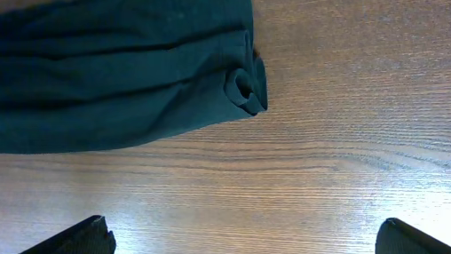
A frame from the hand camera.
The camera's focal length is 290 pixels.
Give me the side offset to the dark fabric at [119, 67], measured from the fingertips. Report lengths in cm. Return JSON. Count left as positive.
Answer:
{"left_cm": 12.8}
I'm the arm. In my wrist camera, how far is the dark fabric at [119, 67] above or below where I'm pointing? Report lengths in cm. Return JSON. Count down as positive.
Answer:
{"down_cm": -0.6}
Moving forward 17 centimeters along where it's aimed, does the hand stay short of the dark fabric at [119, 67]? Return JSON.
Answer:
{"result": true}
